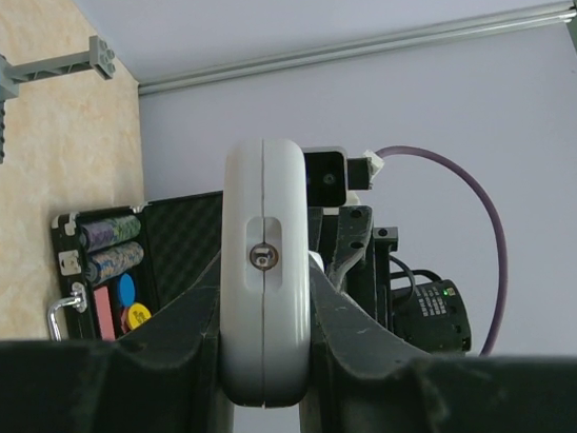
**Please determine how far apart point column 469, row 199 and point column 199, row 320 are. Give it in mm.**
909 mm

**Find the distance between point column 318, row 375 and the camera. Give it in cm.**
8.7 cm

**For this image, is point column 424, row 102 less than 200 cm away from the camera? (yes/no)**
yes

